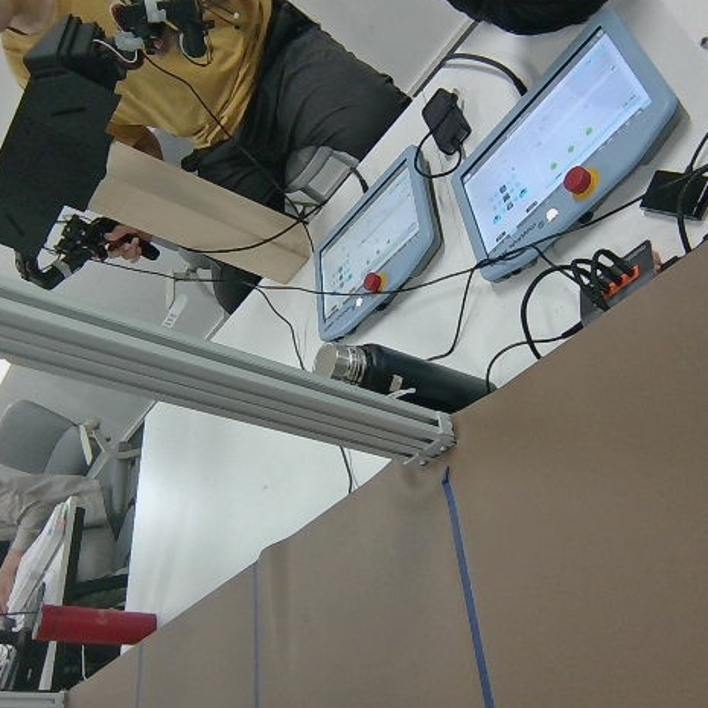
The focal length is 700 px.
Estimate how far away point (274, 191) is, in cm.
164.9
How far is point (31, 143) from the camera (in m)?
1.092
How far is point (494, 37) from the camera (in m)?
1.065
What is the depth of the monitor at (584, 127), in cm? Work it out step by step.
True span ≈ 29.5 cm
Endpoints: (474, 250), (647, 58)
Apparent span = √((647 - 474)² + (250 - 58)²) = 258 px
Distance from the camera = focal length · true span / apparent span = 700 · 29.5 / 258 = 80.0 cm
